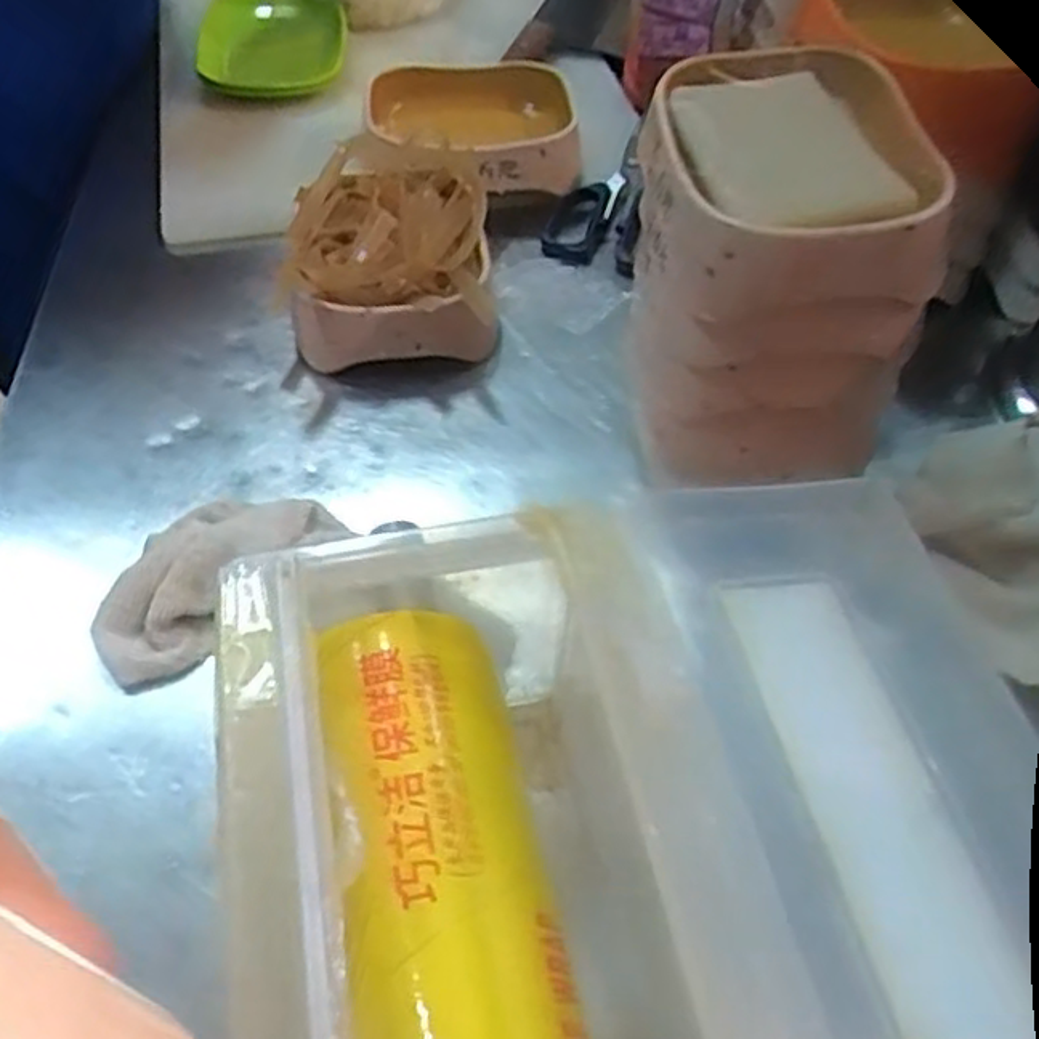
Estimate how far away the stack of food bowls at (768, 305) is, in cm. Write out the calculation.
Edges: (793, 47), (793, 481)
True size ≈ 22.2 cm
Apparent size = 481 - 47 = 434 px
Focal length ≈ 1010 px
Distance from the camera = focal length * true size / apparent size = 1010 * 22.2 / 434 = 51.7 cm
